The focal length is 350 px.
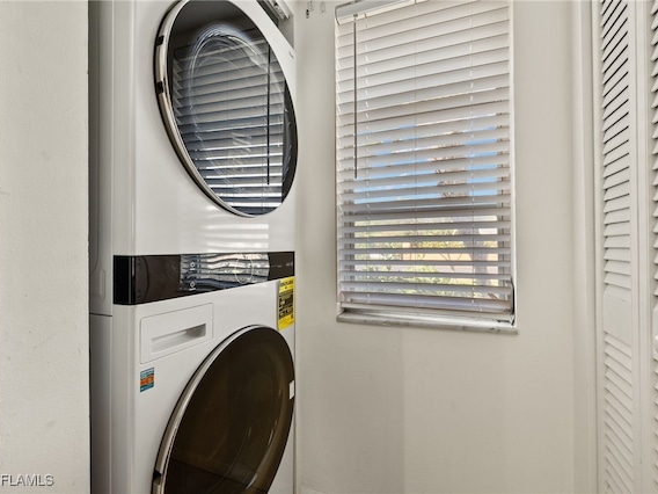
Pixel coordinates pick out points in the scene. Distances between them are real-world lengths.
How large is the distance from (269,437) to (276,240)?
62 cm

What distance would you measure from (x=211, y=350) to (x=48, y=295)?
0.37m

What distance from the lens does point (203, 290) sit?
83cm

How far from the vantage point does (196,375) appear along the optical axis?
2.62ft

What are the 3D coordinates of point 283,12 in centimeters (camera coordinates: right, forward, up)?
(-18, 139, 92)

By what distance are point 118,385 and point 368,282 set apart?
2.85 ft

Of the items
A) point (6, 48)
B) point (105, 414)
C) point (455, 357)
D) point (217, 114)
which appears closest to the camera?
point (6, 48)

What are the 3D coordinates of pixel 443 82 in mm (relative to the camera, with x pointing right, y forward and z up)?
(407, 1229, 583)

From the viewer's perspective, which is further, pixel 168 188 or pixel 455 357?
pixel 455 357

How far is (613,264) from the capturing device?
0.87 meters

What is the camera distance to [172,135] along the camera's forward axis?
74 centimetres

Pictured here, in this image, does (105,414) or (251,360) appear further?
(251,360)

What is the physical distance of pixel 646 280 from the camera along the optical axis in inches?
27.5

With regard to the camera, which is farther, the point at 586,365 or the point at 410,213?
the point at 410,213

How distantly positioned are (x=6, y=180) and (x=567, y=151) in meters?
1.35

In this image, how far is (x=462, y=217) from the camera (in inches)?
47.6

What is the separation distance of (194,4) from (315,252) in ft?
2.87

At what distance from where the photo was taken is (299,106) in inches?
57.0

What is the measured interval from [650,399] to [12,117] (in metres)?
1.23

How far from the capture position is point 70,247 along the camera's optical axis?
0.59 metres

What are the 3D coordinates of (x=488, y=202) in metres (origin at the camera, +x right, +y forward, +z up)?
(0.55, 1.18, 0.15)

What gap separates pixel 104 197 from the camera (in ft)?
2.30

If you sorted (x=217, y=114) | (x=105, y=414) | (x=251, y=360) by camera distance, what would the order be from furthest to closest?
(x=251, y=360) → (x=217, y=114) → (x=105, y=414)
